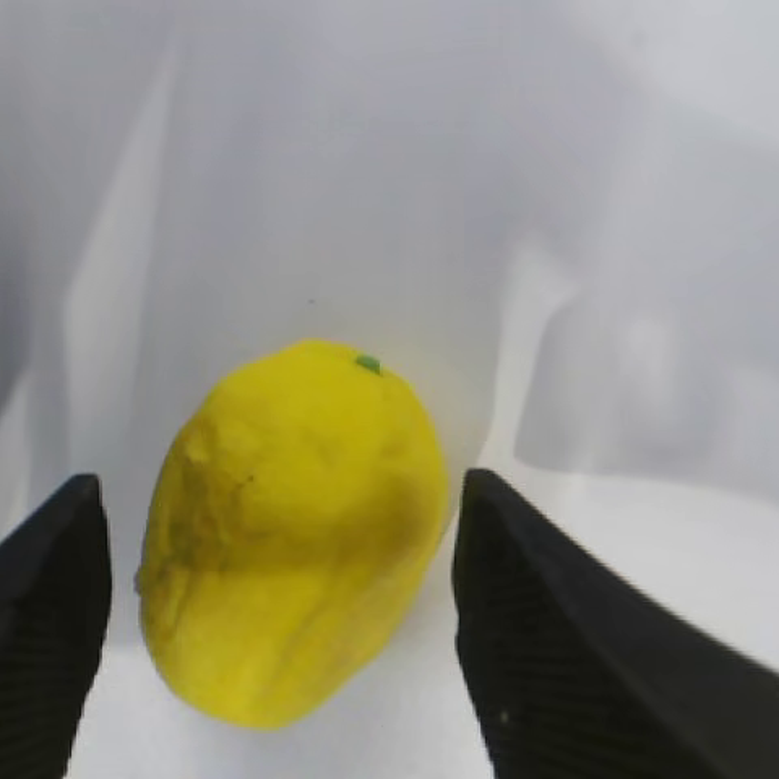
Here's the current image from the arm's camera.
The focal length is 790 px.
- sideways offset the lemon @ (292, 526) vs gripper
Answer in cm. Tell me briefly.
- About 0.3 cm right.
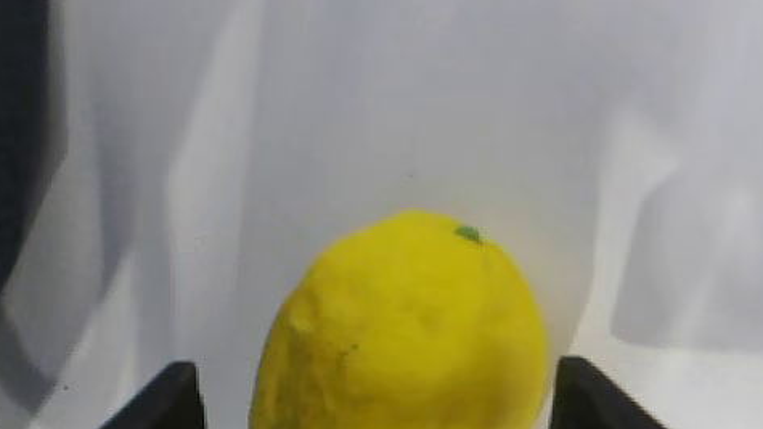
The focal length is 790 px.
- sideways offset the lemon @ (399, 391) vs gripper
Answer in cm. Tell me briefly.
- About 0.5 cm right.
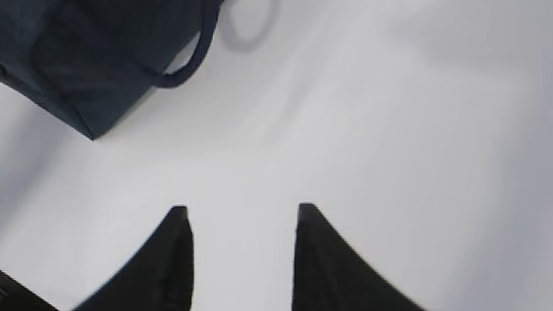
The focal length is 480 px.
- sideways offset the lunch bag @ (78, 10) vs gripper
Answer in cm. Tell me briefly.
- About 10.7 cm left.
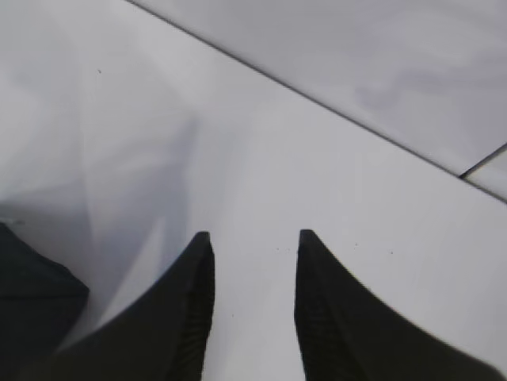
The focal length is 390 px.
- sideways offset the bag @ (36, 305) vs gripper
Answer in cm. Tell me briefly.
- About 12.9 cm left.
